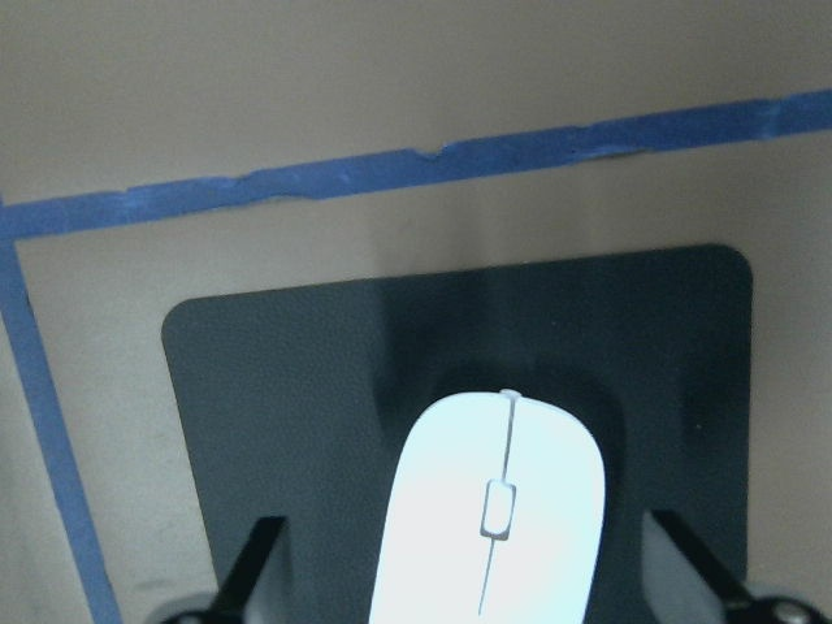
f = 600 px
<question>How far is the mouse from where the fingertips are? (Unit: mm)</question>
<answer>9 mm away.</answer>
